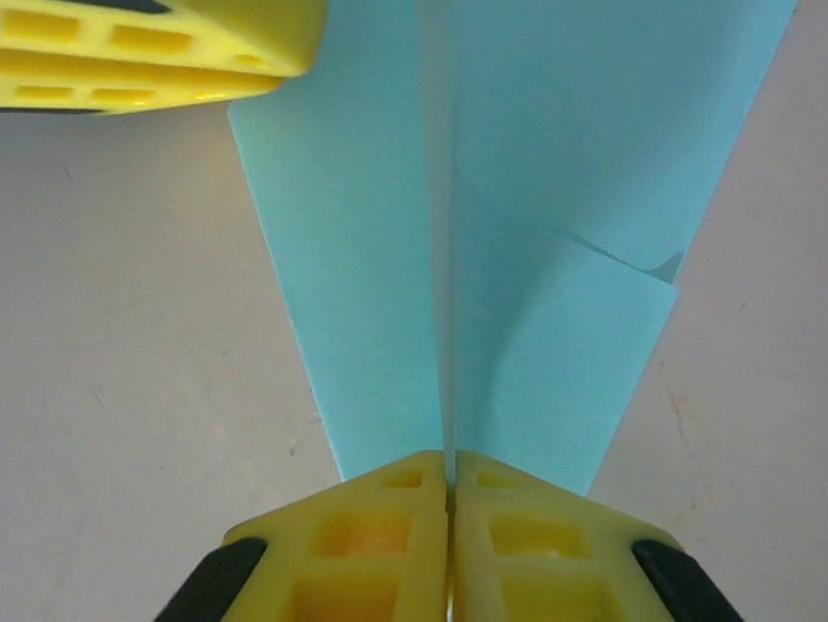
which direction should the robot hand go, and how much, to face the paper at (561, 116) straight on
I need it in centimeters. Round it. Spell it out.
Two centimetres to the right; five centimetres up.
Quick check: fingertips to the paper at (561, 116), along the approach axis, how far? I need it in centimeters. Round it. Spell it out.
Five centimetres.
